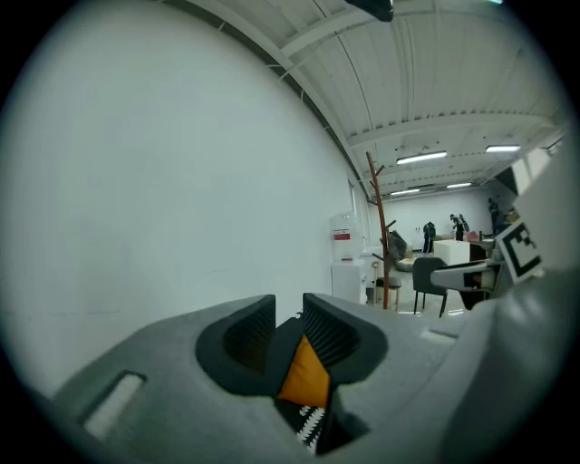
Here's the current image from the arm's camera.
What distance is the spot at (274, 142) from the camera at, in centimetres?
78.5
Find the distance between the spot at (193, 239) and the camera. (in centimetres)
39.5
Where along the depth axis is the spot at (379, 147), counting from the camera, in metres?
2.309
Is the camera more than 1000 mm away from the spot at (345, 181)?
yep
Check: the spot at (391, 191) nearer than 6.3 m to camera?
yep
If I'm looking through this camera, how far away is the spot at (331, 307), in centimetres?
8.3
